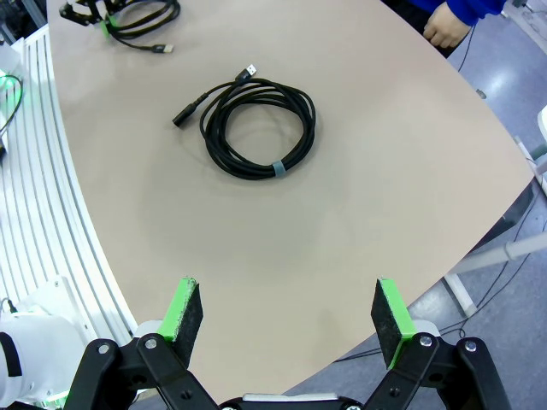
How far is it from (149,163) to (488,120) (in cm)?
50.5

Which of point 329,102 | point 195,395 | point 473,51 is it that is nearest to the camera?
point 195,395

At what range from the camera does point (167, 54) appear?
418 millimetres

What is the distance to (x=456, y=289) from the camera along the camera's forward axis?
115.1 cm

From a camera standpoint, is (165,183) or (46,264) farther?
(46,264)

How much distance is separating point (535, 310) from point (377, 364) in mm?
930

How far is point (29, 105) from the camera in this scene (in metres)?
0.570

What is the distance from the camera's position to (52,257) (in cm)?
46.7

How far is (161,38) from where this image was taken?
430 millimetres

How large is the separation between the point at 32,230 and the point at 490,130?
0.831 m

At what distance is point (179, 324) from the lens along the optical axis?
10.0 centimetres

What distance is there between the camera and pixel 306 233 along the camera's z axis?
1.121 ft

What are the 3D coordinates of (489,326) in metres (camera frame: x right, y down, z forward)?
(0.993, 0.529, 1.132)

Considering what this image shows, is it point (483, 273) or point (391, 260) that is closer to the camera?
point (391, 260)

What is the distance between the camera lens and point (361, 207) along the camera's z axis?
0.352 metres

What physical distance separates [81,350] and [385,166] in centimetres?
53.0

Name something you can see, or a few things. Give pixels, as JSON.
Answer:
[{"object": "grey band", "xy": [279, 169]}]

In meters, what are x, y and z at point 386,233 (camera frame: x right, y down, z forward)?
(0.130, 0.025, 0.344)
